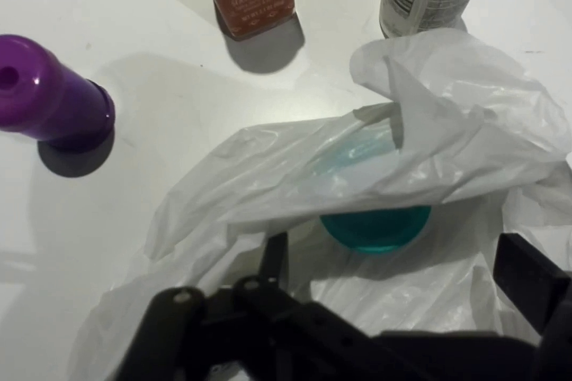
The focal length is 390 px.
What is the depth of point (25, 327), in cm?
22.1
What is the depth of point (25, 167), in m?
0.23
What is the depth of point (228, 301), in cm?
11.4
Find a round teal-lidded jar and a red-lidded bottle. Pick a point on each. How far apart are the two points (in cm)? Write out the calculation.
Round teal-lidded jar: pixel (374, 232), depth ≈ 16.5 cm
Red-lidded bottle: pixel (251, 16), depth ≈ 21.6 cm
Gap in the image plane ≈ 13.0 cm
Depth gap = 21.6 - 16.5 = 5.1 cm
Straight-line distance = √(gap in the image plane² + depth gap²) = √(13.0² + 5.1²) = 14.0 cm
